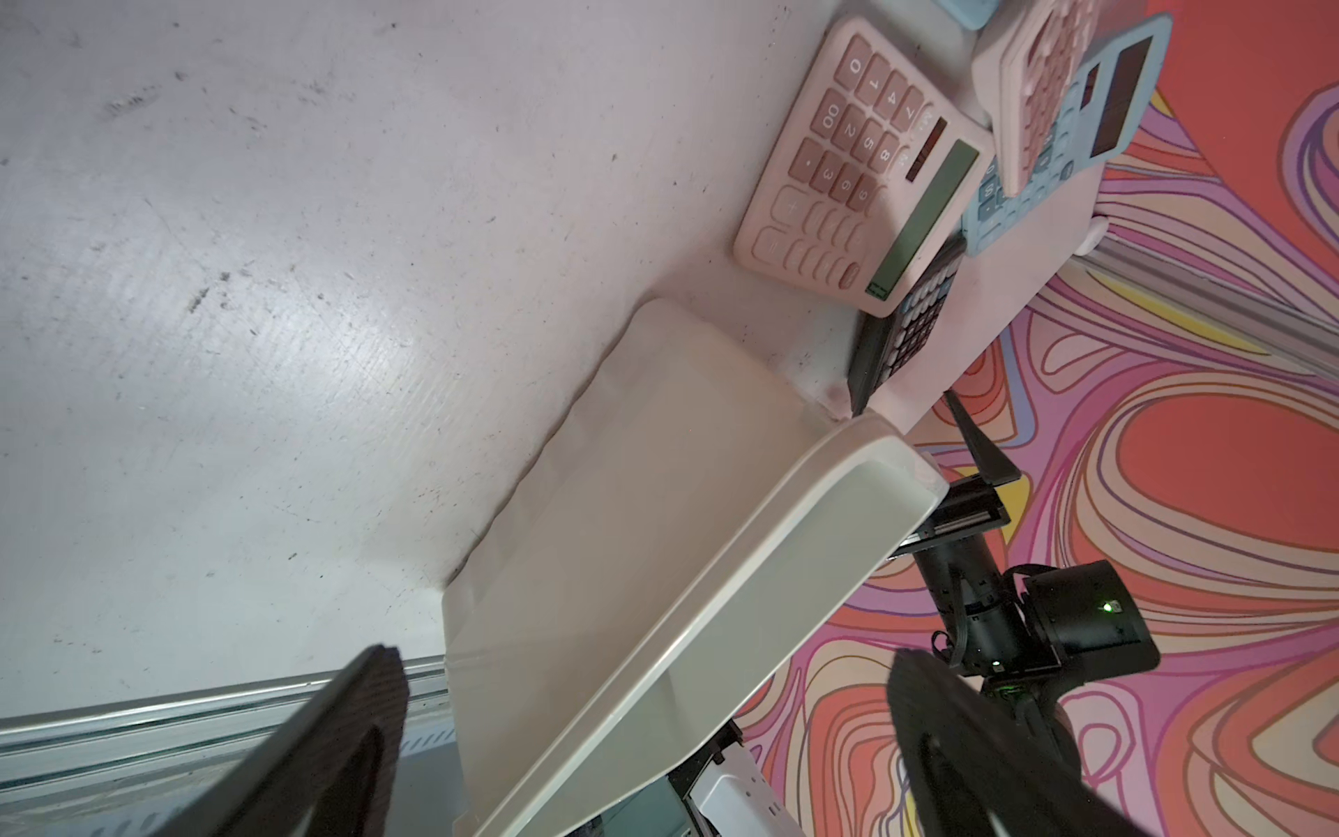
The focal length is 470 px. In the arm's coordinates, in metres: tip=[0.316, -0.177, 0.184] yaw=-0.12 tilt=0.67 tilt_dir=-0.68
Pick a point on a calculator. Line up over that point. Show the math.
Calculator: at (876, 164)
Going straight down, the gripper lands at: (442, 280)
Offset right in the image ≈ 0.234 m
Offset up in the image ≈ 0.005 m
Image right, in the arm's axes = (cos(yaw), sin(yaw)) = (cos(-0.12), sin(-0.12)) = (0.993, -0.120)
Image up, in the arm's axes = (-sin(yaw), cos(yaw)) = (0.120, 0.993)
Move = offset right * image right + offset up * image up = 0.234 * (0.993, -0.120) + 0.005 * (0.120, 0.993) = (0.233, -0.023) m
Goal = tip + move = (0.316, -0.177) + (0.233, -0.023) = (0.549, -0.200) m
Distance to move = sqrt(0.233^2 + (-0.023)^2) = 0.234 m
Lined up before the move (within 0.02 m)? 0.234 >= 0.02, so no
